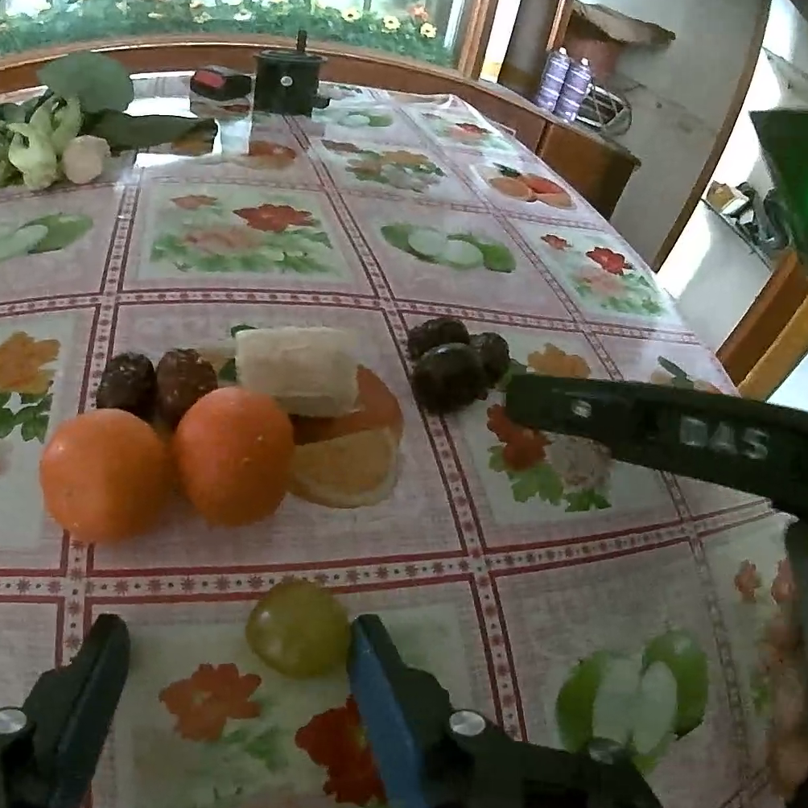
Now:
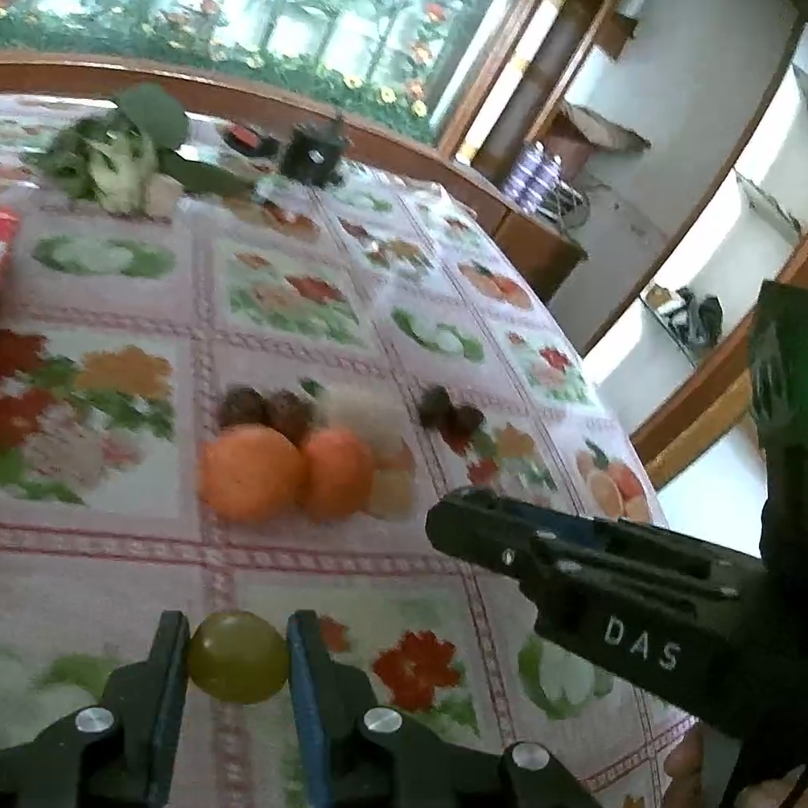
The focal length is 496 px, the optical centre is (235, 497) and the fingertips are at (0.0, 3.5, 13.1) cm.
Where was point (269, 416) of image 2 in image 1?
[156, 389]
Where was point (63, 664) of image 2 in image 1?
out of view
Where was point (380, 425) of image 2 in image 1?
[320, 372]
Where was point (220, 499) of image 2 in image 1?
[60, 516]
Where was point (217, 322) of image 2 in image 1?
[128, 280]
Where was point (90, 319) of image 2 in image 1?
out of view
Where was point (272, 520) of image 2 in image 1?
[154, 530]
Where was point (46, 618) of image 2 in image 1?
out of view
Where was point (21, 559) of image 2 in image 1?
out of view
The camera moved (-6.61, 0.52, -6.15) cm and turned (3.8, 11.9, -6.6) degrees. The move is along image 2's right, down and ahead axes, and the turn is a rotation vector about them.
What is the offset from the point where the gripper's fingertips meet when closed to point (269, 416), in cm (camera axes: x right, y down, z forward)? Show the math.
Same point in image 1: (156, 389)
Lens distortion: small
Corrected for the turn = (156, 389) rotated by (-3.8, -11.9, 6.6) degrees = (59, 403)
Disparity in x = 59 - 269 = -210 px
Pixels from centre = 59 - 235 = -176 px
Depth = (focal length * move right - pixels from centre * move ahead) / disparity = (496 * (-6.61) - (-176) * (-6.15)) / (-210) = (-3278.56 - 1082.4) / (-210) = -4360.96 / (-210) = 20.8 cm
Right of the camera = (x - centre x) * depth / focal length = (269 - 235) * 20.8 / 496 = 1.4 cm
Down from the camera = (y - centre y) * depth / focal length = (416 - 497) * 20.8 / 496 = -3.4 cm
From the fingertips = (right, down, depth) - fingertips = (1.4, -3.4, 20.8) - (0.0, 3.5, 13.1) = (1.4, -6.9, 7.7) cm
Between the fingers? no
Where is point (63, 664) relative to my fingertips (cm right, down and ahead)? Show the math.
Same point in image 1: out of view, so can't triangulate
Depth ~ 14.0 cm
Right of the camera ~ -5.3 cm
Down from the camera ~ 5.1 cm
From the fingertips = (right, down, depth) - fingertips = (-5.3, 5.1, 14.0) - (0.0, 3.5, 13.1) = (-5.3, 1.6, 0.9) cm
Between the fingers? no
